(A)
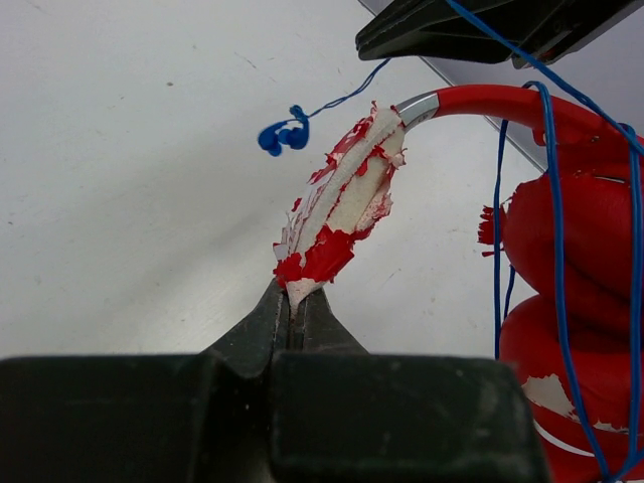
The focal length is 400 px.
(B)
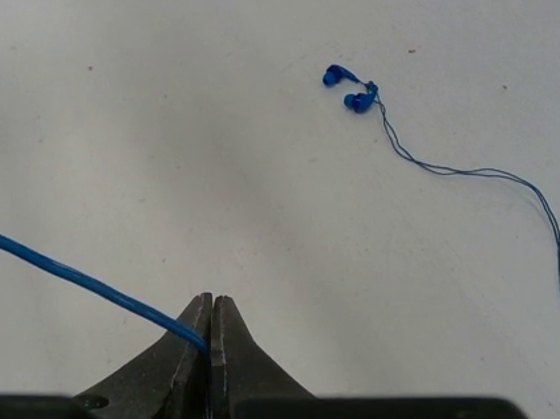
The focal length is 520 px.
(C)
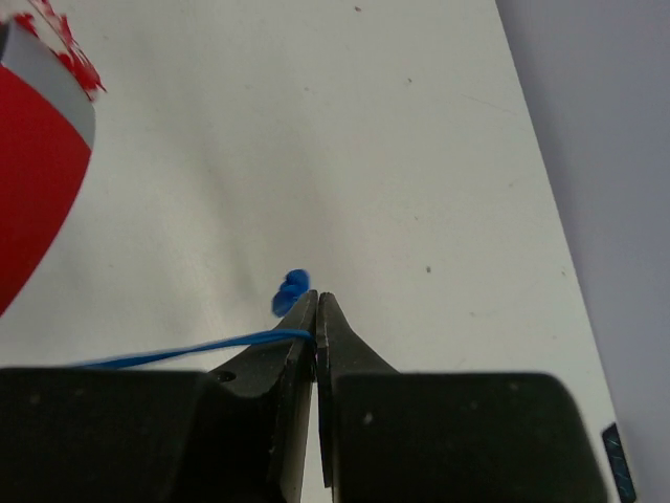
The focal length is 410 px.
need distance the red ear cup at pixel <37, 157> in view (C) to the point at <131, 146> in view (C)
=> ~0.283 m
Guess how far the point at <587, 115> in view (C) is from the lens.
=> ~0.462 m
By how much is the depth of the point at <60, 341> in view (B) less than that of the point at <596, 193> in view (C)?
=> 0.101 m
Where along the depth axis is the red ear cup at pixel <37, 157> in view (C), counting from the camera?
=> ~0.080 m
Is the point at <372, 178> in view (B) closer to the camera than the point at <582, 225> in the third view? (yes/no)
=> yes
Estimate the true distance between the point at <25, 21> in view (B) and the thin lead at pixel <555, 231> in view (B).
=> ~0.608 m
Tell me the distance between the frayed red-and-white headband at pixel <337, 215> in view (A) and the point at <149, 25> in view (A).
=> ~0.476 m
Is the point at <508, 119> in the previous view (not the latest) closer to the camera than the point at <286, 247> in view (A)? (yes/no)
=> no
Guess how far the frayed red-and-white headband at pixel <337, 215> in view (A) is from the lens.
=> ~0.126 m
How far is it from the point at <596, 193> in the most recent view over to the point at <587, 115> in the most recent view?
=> ~0.090 m
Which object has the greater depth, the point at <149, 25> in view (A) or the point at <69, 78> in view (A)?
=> the point at <149, 25> in view (A)
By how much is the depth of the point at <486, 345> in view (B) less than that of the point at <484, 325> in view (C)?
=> 0.108 m
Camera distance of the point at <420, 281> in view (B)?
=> ~0.380 m
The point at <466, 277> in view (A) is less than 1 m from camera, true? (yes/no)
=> yes
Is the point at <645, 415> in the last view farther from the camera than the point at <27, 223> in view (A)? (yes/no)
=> yes
